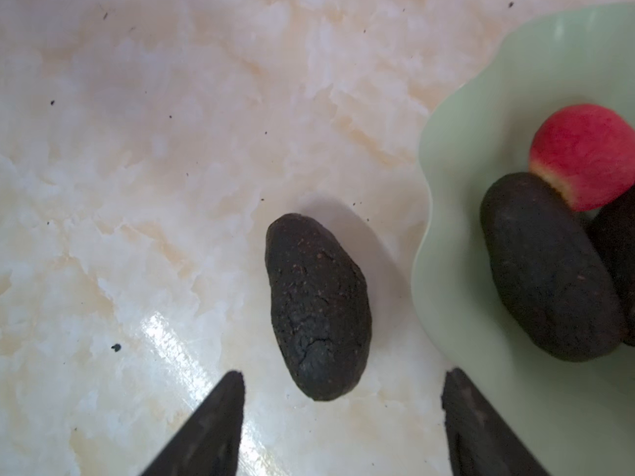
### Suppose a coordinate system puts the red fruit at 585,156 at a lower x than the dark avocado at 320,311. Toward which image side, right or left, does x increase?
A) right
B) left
B) left

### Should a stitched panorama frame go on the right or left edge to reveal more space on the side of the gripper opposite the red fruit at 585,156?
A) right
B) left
B) left

